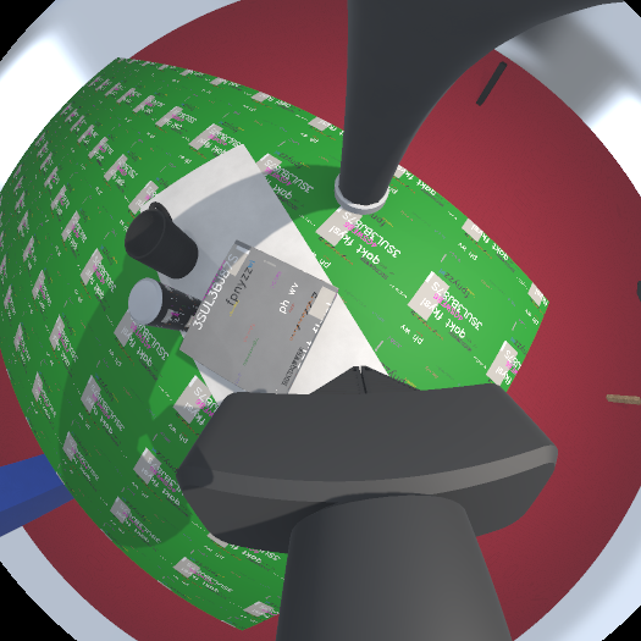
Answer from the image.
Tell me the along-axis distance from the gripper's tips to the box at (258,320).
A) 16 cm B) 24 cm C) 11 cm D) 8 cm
A)
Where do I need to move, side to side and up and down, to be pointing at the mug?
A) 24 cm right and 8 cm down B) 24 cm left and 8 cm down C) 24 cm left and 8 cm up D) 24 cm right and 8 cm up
C)
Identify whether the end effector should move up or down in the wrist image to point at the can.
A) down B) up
B)
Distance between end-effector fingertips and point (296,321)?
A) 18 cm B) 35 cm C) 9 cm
A)
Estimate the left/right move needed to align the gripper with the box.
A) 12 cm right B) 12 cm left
B)
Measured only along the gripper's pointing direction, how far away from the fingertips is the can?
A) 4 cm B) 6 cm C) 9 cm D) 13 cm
C)
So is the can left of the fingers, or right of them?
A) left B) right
A)
